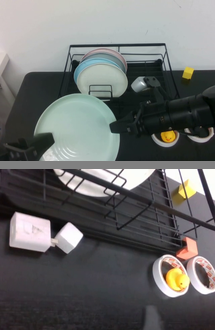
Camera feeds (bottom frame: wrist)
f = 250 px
- Depth of the white cube at pixel [69, 238] from the viewer? (in centimetres)
= 43.2
- The yellow duck at pixel [177, 278] vs the surface at [142, 322], which is nearer the lens?
= surface at [142, 322]
- the depth at the surface at [137, 231]? (in centimetres)
= 57.0
